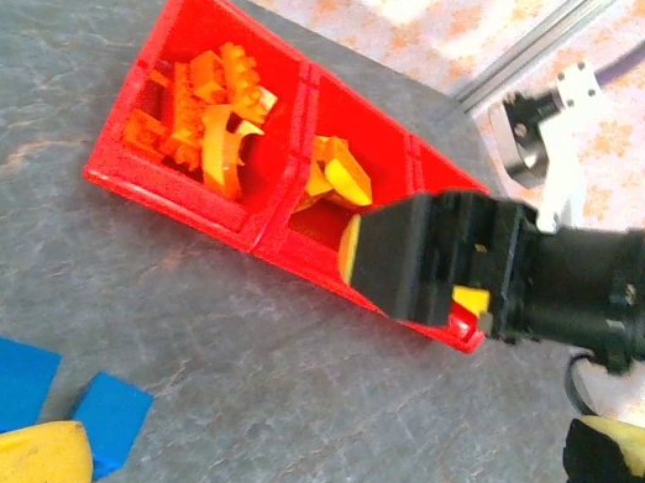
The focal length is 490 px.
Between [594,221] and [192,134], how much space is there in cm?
60.4

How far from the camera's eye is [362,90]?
25.14 inches

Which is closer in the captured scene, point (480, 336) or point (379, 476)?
point (379, 476)

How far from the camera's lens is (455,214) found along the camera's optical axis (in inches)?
8.65

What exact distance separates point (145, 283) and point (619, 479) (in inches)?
11.46

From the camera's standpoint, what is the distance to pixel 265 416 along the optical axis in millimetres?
322

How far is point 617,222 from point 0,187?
28.47 inches

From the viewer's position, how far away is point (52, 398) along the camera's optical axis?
0.819 ft

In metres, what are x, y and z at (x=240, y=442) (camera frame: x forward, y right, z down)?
(0.302, -0.052, 0.128)

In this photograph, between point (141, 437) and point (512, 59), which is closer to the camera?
point (141, 437)

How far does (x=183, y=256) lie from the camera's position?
1.127 feet

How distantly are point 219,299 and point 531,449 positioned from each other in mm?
371

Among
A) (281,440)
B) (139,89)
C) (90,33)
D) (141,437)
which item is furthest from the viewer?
(90,33)

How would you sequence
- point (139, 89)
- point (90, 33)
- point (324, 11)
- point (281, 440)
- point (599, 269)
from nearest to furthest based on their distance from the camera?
point (599, 269), point (139, 89), point (281, 440), point (90, 33), point (324, 11)

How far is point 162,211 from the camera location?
12.58 inches

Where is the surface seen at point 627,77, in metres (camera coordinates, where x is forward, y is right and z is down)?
(0.692, 0.428, -0.230)

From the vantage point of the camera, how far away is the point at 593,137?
0.719 meters

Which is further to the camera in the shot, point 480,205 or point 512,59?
point 512,59

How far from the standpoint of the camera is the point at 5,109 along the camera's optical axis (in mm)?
313

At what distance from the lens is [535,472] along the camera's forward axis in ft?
1.567

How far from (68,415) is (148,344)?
61 millimetres

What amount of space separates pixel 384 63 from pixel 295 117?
1.434 feet

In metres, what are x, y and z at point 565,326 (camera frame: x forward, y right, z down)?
(0.215, 0.108, 0.038)
